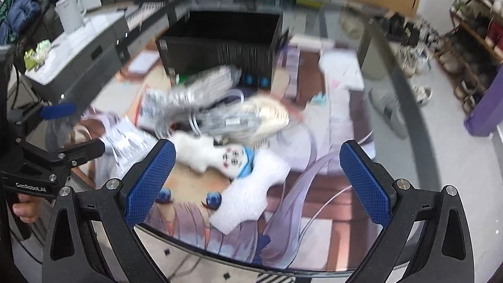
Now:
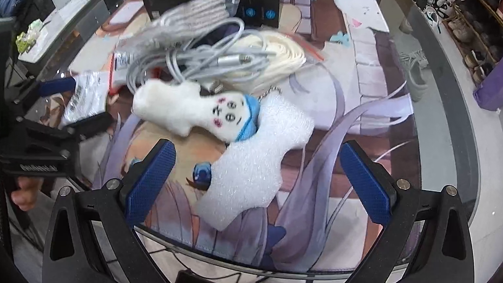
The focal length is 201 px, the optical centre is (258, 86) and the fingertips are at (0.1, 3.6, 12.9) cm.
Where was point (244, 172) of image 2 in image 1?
[243, 198]
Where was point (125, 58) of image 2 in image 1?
[152, 111]
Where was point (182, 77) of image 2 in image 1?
[200, 132]
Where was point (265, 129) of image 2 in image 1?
[257, 170]
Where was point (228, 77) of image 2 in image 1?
[232, 134]
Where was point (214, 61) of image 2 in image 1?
[222, 122]
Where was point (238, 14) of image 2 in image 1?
[240, 83]
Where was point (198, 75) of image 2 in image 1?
[212, 132]
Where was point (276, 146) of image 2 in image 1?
[264, 182]
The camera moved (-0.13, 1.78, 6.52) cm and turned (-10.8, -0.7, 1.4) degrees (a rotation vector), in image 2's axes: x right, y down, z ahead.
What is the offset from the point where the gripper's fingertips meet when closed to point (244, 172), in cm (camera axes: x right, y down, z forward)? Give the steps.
Same point in image 1: (243, 198)
Lens distortion: too large to triangulate
Depth by eye: about 10.3 cm
Right of the camera: about -0.7 cm
Down from the camera: about 4.7 cm
Offset = (right, down, depth) - fingertips = (-0.7, 4.7, 10.3) - (0.1, 3.6, 12.9) = (-0.8, 1.1, -2.6) cm
Would the fingertips close on that exact spot? maybe
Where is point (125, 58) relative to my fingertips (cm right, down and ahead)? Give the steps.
Same point in image 1: (152, 111)
Lens distortion: too large to triangulate
Depth by eye: about 15.3 cm
Right of the camera: about -12.1 cm
Down from the camera: about -2.5 cm
Offset = (right, down, depth) - fingertips = (-12.1, -2.5, 15.3) - (0.1, 3.6, 12.9) = (-12.2, -6.1, 2.4) cm
Would the fingertips close on that exact spot? no
